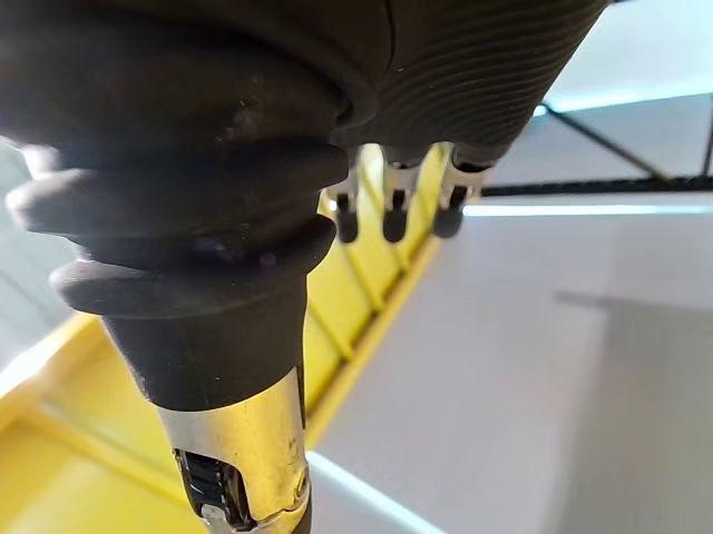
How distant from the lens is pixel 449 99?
0.072 m

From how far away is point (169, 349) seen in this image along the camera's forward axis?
7.5 cm

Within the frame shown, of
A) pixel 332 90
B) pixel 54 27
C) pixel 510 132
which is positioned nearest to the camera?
pixel 54 27

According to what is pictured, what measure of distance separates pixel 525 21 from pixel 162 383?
0.104m

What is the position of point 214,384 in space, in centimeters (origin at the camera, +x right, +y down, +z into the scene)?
(-3.2, 2.5, 8.2)

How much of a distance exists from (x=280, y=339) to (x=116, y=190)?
4.5 centimetres

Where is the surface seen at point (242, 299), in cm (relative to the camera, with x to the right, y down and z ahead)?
(-2.1, 0.4, 6.5)

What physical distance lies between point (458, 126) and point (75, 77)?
73 millimetres

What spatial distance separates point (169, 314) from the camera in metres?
0.063

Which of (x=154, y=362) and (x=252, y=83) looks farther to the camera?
(x=154, y=362)

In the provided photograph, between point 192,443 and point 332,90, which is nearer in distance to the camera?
point 332,90

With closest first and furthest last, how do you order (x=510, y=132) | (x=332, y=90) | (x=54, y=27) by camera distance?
(x=54, y=27), (x=332, y=90), (x=510, y=132)

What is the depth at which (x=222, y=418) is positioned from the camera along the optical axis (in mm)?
87

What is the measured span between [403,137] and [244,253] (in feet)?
0.161

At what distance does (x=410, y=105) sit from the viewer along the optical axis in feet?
0.238

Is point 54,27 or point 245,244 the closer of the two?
point 54,27

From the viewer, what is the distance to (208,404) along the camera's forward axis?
0.280 feet

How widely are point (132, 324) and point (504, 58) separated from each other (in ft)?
0.291

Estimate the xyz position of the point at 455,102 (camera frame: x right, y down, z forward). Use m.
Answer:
(0.023, -0.039, 0.073)

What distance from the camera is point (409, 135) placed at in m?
0.082

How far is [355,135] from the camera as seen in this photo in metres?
0.081

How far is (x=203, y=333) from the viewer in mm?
73

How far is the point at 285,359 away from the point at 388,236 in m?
0.121
